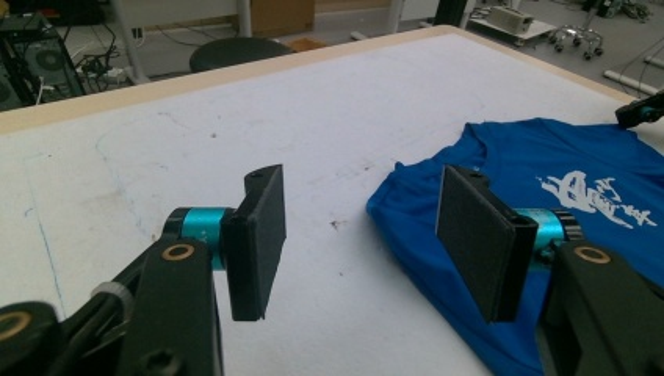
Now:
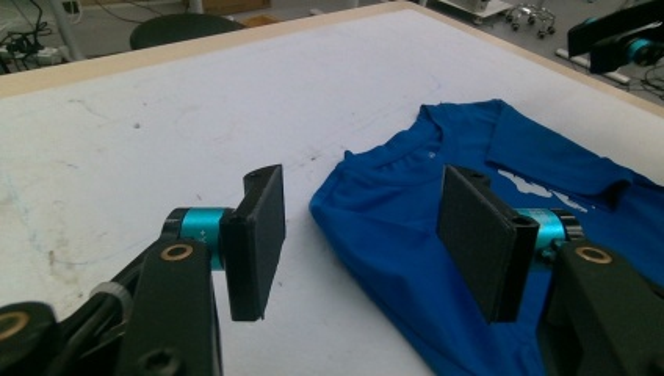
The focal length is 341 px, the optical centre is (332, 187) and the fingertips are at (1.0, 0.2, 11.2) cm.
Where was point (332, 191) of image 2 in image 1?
[385, 197]
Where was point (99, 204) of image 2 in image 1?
[187, 199]
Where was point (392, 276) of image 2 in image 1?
[443, 271]
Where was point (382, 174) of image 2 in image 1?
[430, 184]
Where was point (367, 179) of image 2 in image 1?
[416, 188]
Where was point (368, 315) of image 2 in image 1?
[419, 306]
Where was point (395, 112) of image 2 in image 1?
[441, 129]
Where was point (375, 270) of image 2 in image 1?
[427, 265]
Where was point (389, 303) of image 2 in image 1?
[439, 295]
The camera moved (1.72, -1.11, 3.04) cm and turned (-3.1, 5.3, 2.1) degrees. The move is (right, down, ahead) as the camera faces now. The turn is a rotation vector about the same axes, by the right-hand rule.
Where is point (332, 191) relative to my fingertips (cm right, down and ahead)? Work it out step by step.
Same point in image 1: (385, 197)
Lens distortion: small
With the camera's turn undone = (385, 197) rotated by (3.1, -5.3, -2.1) degrees = (353, 177)
Parallax in x = 353 − 332 = 21 px
Pixels from centre = 353 − 332 = 21 px
Depth = (focal length × move right − pixels from centre × move ahead) ÷ parallax = (341 × 1.72 − 21 × 3.04) ÷ 21 = (586.52 − 63.84) ÷ 21 = 522.68 ÷ 21 = 24.9 cm
Right of the camera = (x − centre x) × depth ÷ focal length = (332 − 332) × 24.9 ÷ 341 = 0.0 cm
Down from the camera = (y − centre y) × depth ÷ focal length = (191 − 187) × 24.9 ÷ 341 = 0.3 cm
Offset = (right, down, depth) − fingertips = (0.0, 0.3, 24.9) − (1.0, 0.2, 11.2) = (-1.0, 0.1, 13.7) cm
Between the fingers? no
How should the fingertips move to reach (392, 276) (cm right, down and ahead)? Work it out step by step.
Same point in image 1: (443, 271)
Lens distortion: small
With the camera's turn undone = (443, 271) rotated by (3.1, -5.3, -2.1) degrees = (411, 246)
Parallax in y = 246 − 276 = -30 px
Pixels from centre = 246 − 187 = 59 px
Depth = (focal length × move down − pixels from centre × move ahead) ÷ parallax = (341 × (-1.11) − 59 × 3.04) ÷ (-30) = (-378.51 − 179.36) ÷ (-30) = -557.87 ÷ (-30) = 18.6 cm
Right of the camera = (x − centre x) × depth ÷ focal length = (392 − 332) × 18.6 ÷ 341 = 3.3 cm
Down from the camera = (y − centre y) × depth ÷ focal length = (276 − 187) × 18.6 ÷ 341 = 4.9 cm
Offset = (right, down, depth) − fingertips = (3.3, 4.9, 18.6) − (1.0, 0.2, 11.2) = (2.3, 4.7, 7.4) cm
Between the fingers? no
